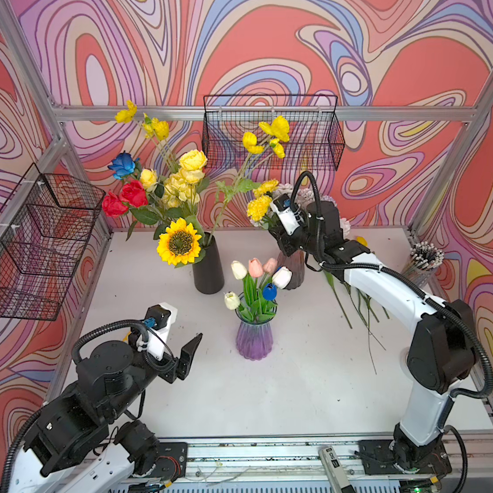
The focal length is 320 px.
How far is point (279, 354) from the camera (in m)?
0.915
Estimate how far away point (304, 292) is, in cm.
105.8
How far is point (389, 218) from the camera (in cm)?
125.0
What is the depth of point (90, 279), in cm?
113.9
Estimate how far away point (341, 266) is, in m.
0.631
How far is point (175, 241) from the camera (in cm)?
66.5
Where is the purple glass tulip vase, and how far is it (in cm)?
(253, 343), 96.5 cm
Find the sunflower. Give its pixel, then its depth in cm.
(178, 245), 66.7 cm
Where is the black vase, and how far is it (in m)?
(206, 280), 1.032 m
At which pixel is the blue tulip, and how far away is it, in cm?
(270, 290), 67.8 cm
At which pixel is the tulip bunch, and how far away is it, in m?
(260, 281), 0.779 m
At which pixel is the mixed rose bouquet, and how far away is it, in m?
(144, 198), 0.695 m
